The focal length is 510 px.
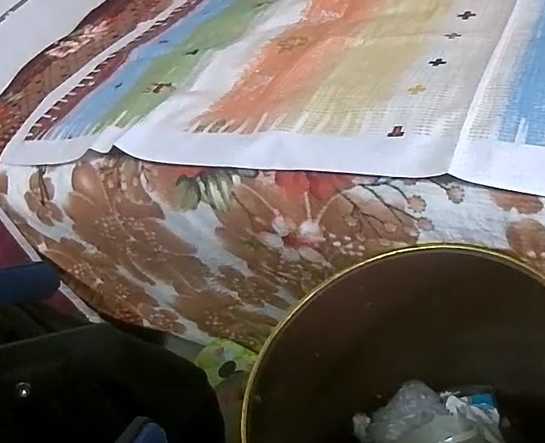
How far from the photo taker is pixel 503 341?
39.8 cm

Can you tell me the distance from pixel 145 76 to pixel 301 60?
24.8 centimetres

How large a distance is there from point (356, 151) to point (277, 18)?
0.363 metres

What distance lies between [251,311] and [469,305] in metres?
0.301

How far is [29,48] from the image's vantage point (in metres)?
1.049

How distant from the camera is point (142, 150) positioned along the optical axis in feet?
1.707

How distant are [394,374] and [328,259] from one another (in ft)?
0.446

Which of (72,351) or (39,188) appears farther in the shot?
(39,188)

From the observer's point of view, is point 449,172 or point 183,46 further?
point 183,46

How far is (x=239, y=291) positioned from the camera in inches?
23.22

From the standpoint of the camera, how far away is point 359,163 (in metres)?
0.378

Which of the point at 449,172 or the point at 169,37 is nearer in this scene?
the point at 449,172

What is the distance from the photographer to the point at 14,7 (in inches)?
40.72

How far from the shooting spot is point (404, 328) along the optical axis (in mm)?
426

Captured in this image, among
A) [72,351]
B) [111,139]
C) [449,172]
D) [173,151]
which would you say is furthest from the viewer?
[111,139]

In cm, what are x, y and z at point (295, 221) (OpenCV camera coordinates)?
(1.9, 0.0, 42.0)

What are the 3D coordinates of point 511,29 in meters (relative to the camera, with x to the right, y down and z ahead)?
(0.226, -0.199, 0.438)

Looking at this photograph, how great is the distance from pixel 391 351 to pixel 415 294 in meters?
0.076

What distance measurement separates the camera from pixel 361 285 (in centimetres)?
38.8

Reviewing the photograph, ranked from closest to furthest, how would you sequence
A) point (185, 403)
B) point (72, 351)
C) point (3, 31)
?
point (72, 351)
point (185, 403)
point (3, 31)

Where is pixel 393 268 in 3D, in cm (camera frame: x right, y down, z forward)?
(9.3, 3.5, 37.9)

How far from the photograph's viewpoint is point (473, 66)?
40.9 cm

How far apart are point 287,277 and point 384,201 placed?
0.527 ft
